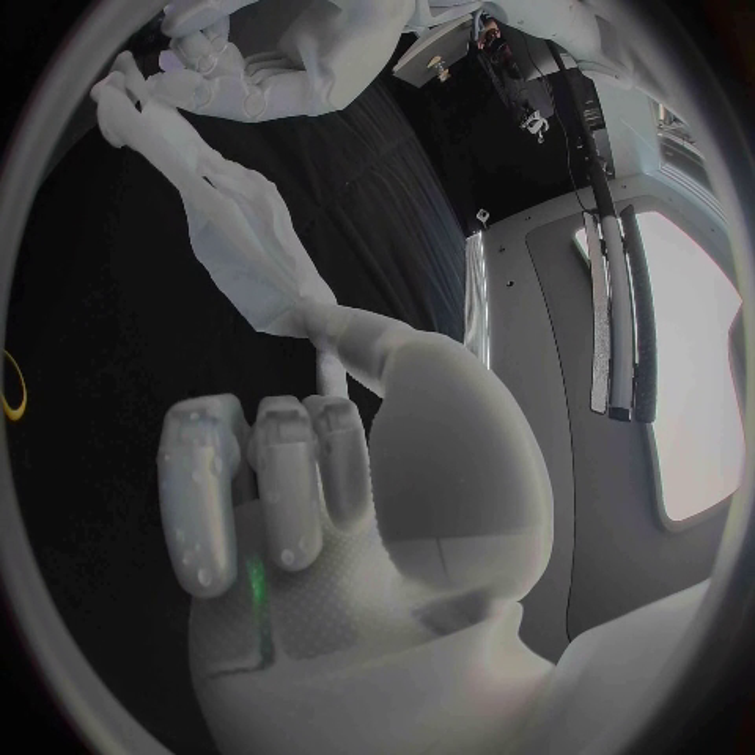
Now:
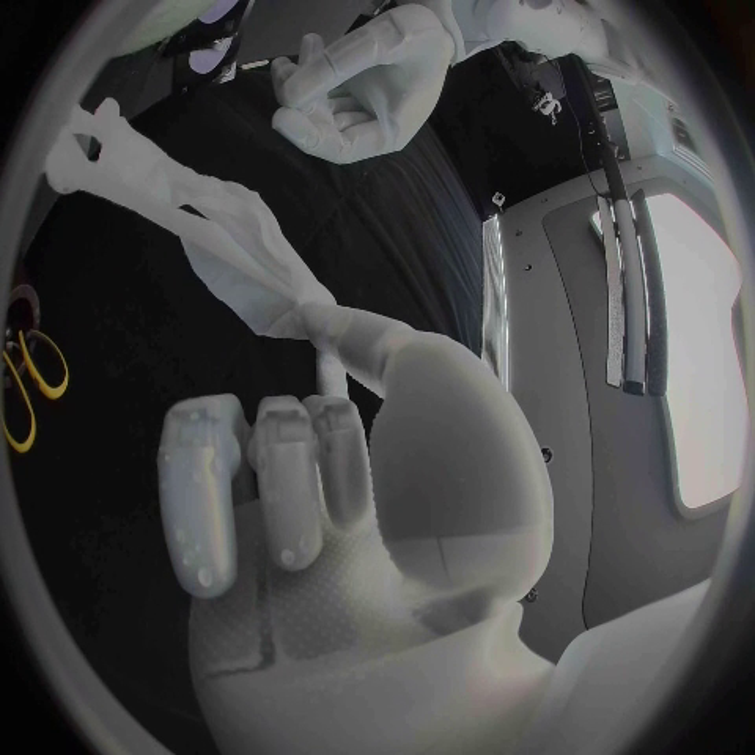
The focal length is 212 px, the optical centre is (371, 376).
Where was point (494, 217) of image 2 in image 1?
[478, 233]
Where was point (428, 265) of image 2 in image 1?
[409, 279]
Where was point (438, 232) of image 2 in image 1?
[420, 246]
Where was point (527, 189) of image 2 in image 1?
[512, 206]
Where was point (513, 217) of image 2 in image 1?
[497, 234]
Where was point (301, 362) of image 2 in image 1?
[268, 380]
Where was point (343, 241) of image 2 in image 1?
[320, 252]
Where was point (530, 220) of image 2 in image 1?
[514, 237]
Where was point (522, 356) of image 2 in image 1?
[503, 372]
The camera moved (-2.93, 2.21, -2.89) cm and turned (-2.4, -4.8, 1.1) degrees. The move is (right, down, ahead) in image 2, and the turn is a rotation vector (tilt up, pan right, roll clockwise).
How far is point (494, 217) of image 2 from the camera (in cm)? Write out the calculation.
Same point in image 1: (478, 233)
Lens distortion: too large to triangulate
Estimated depth ≈ 221.4 cm
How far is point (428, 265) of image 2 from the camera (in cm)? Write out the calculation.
Same point in image 1: (409, 279)
Lens distortion: too large to triangulate
Estimated depth ≈ 117.2 cm
